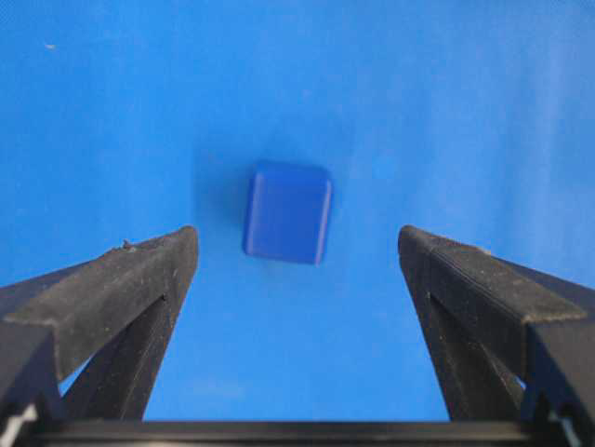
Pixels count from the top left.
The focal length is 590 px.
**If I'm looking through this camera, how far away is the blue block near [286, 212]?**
Somewhere near 27.6 cm.

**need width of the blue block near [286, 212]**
My estimate is 3.8 cm.

